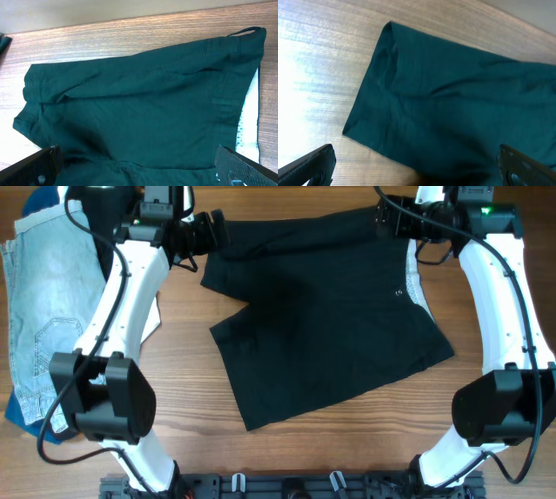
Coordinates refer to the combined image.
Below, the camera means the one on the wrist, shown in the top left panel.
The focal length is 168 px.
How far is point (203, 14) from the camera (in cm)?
35.1
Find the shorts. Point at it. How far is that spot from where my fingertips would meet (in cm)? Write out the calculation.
Where the fingertips would meet: pixel (138, 153), depth ≈ 9.5 cm
Shorts: pixel (140, 108), depth ≈ 34.7 cm
Forward = object depth − fingertip depth = 34.7 − 9.5 = 25.2 cm
Right of the fingertips ≈ 0.4 cm
Down from the fingertips ≈ -0.2 cm
Total distance = √(forward² + right² + down²) = √(25.2² + 0.4² + (-0.2)²) = 25.2 cm
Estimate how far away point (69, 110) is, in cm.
40.2
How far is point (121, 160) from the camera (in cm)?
33.7
